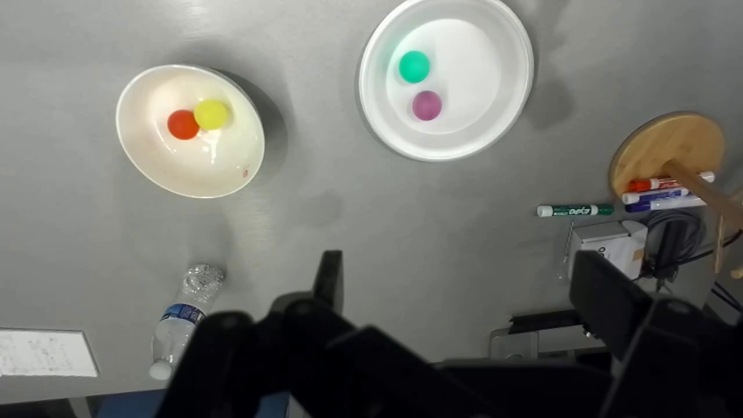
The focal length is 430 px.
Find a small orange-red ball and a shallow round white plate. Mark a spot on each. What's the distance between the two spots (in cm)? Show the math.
Small orange-red ball: pixel (181, 121), depth ≈ 54.8 cm
Shallow round white plate: pixel (468, 32), depth ≈ 53.7 cm
Offset in the image plane ≈ 38.1 cm
Depth offset = 54.8 − 53.7 = 1.1 cm
Total distance = √(offset in the image plane² + depth offset²) = √(38.1² + 1.1²) = 38.1 cm
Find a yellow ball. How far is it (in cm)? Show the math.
Location: (210, 112)
Opposite edges: (194, 114), (227, 114)
Apparent size = 227 − 194 = 33 px
Physical size ≈ 4.0 cm
Depth = focal length × physical size / apparent size = 430 × 4.0 / 33 = 52.1 cm
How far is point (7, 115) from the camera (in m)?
0.58
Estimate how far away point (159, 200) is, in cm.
65.8
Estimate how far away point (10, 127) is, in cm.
58.7
